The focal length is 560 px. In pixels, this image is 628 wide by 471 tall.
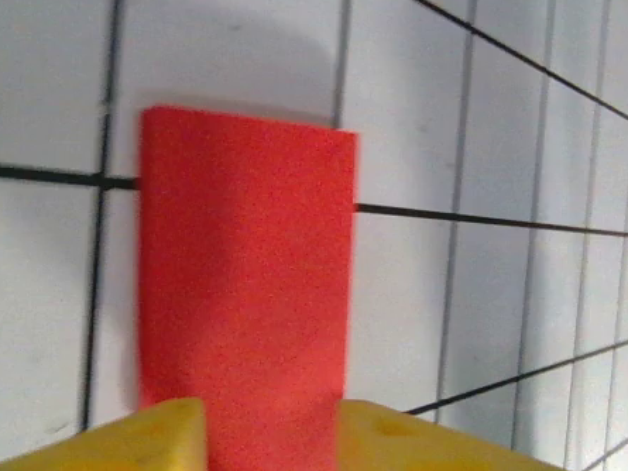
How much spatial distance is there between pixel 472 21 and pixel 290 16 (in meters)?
0.137

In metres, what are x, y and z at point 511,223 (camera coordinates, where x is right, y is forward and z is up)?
(0.121, 0.356, 0.008)

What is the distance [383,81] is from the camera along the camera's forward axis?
249 millimetres

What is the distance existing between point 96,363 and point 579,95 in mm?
389

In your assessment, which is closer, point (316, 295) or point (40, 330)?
point (40, 330)

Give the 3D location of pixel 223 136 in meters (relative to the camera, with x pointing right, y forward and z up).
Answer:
(-0.030, 0.184, 0.033)

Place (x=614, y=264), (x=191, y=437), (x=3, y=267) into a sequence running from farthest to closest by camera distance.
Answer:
(x=614, y=264) → (x=3, y=267) → (x=191, y=437)

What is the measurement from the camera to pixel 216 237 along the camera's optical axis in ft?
0.616

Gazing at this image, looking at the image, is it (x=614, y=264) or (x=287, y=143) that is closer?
(x=287, y=143)

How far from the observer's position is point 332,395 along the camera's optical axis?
0.239 metres

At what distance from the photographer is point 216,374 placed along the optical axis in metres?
0.193

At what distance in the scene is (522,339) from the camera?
0.380 metres

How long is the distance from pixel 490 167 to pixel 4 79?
26.4 cm

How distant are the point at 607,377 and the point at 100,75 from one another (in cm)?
51.6

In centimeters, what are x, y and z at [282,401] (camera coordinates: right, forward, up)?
(-1.2, 21.9, -6.4)

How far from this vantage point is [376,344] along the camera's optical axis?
261 mm

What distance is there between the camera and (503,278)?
35.2cm

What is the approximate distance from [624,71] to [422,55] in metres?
0.306

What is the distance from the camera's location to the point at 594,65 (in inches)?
17.23

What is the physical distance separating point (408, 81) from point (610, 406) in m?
0.419

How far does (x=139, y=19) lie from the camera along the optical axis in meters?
0.160

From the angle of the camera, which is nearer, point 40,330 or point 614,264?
point 40,330

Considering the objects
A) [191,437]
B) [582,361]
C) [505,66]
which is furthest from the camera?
[582,361]
